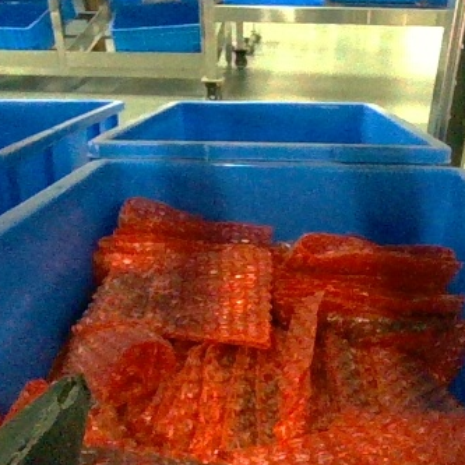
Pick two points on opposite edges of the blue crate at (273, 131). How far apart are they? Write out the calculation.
True span ≈ 35.1 cm
Edges: (115, 129), (428, 134)
Span in pixels = √((428 - 115)² + (134 - 129)²) = 313 px
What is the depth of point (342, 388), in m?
0.348
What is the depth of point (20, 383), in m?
0.346
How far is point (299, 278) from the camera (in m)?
0.434
